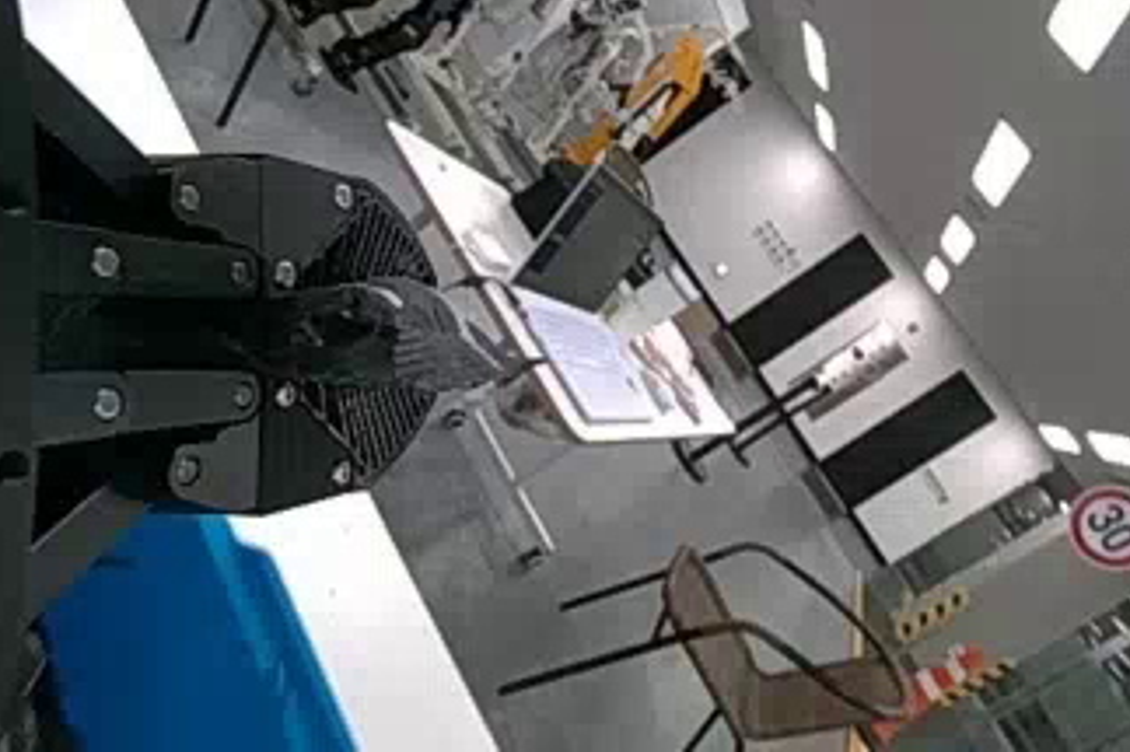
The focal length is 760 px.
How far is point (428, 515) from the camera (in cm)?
192.2
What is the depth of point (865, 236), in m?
8.612
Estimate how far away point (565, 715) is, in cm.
188.4
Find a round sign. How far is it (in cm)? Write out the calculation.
Location: (1110, 522)
Edges: (1116, 487), (1116, 568)
Apparent size = 568 − 487 = 81 px
Physical size ≈ 44.1 cm
Distance = focal length × physical size ÷ apparent size = 760 × 44.1 ÷ 81 = 413.8 cm
